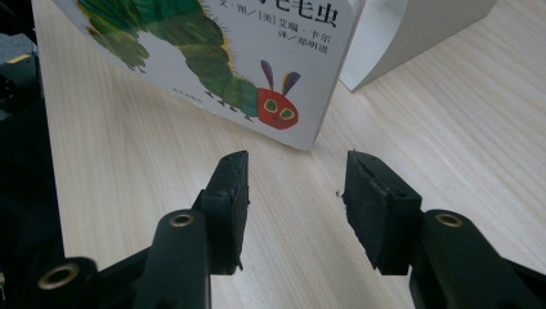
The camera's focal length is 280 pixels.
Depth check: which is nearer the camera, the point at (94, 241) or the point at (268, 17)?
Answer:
The point at (268, 17)
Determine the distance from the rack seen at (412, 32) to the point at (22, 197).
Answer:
37.1 centimeters
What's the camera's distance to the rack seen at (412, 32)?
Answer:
19.5 centimeters
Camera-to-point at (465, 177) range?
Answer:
18.5 centimeters
